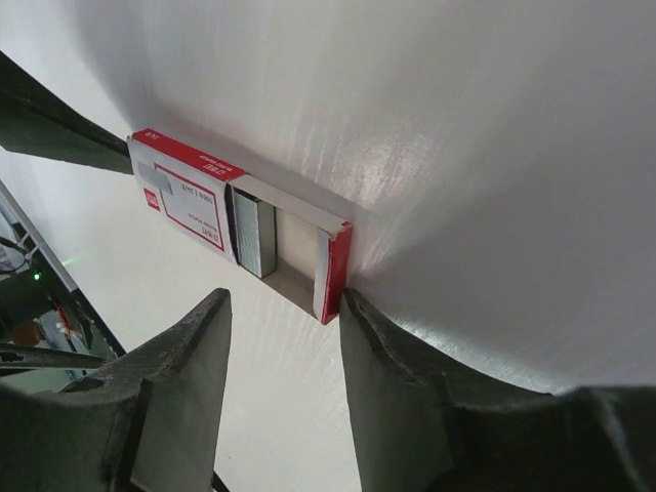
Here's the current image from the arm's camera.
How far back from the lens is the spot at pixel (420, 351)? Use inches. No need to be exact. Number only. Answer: 4
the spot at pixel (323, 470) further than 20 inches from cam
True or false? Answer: False
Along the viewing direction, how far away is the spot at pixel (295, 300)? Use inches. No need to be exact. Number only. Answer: 6
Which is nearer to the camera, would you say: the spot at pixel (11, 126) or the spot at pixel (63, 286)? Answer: spot at pixel (11, 126)
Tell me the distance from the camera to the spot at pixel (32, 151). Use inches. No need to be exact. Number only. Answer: 8
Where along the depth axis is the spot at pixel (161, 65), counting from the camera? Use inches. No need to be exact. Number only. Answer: 7
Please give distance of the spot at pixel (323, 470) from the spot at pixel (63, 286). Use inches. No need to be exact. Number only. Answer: 17
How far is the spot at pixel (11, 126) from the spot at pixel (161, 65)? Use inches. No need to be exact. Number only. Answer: 3
